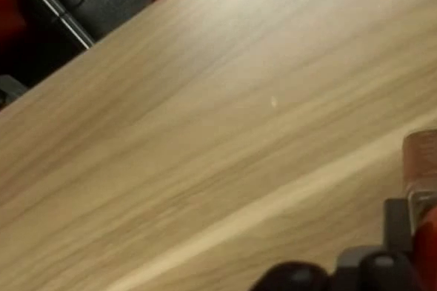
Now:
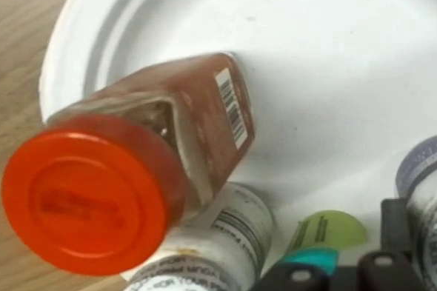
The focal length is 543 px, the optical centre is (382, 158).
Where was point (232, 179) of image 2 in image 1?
out of view
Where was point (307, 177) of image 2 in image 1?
out of view
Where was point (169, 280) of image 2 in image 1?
out of view
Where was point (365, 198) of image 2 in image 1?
out of view
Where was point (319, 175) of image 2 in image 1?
out of view
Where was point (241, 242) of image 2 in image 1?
out of view
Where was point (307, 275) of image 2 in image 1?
on the gripper
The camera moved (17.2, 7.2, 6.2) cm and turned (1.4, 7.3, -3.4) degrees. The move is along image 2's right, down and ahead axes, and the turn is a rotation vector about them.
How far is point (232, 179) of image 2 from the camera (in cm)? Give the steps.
Match in image 1: out of view, so can't triangulate
Depth ≈ 25.7 cm
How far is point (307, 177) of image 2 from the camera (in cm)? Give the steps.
Match in image 1: out of view, so can't triangulate
Depth ≈ 25.6 cm
